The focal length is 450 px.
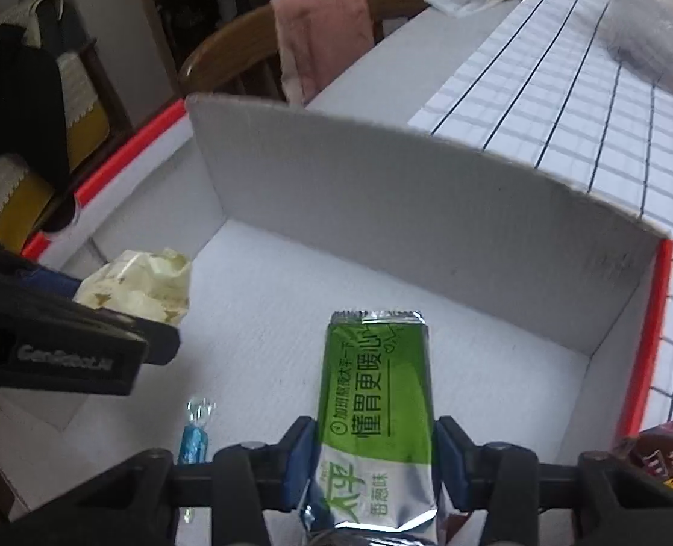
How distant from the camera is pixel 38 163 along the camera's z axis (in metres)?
1.297

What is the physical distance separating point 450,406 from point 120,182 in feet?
0.737

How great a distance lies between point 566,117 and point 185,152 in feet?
1.128

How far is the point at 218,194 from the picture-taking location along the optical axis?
31.9 centimetres

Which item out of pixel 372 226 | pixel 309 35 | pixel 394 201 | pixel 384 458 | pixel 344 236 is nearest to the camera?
pixel 384 458

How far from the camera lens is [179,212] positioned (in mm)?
291

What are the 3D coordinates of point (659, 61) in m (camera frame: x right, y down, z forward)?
(0.382, -0.276, 0.399)

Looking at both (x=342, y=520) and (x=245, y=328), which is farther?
(x=245, y=328)

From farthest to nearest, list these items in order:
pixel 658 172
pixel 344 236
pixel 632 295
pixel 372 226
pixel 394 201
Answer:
pixel 658 172, pixel 344 236, pixel 372 226, pixel 394 201, pixel 632 295

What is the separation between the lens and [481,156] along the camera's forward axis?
0.184m

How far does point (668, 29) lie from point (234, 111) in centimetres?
49.8

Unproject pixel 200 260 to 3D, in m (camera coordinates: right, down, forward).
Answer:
(-0.099, -0.011, 0.318)

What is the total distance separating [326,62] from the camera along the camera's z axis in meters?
0.670

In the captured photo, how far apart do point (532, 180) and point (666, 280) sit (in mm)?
70

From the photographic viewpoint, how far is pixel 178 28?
2.744m

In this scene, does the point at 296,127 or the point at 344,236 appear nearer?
the point at 296,127

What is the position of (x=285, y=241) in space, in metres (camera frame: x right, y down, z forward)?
(-0.036, -0.023, 0.315)

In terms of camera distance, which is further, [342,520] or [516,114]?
[516,114]

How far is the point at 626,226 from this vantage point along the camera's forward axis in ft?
0.513

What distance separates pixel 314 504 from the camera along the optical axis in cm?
11.9

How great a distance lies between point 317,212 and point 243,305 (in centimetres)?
7.6

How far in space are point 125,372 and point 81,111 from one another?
68.52 inches

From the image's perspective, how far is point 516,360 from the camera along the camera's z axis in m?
0.235
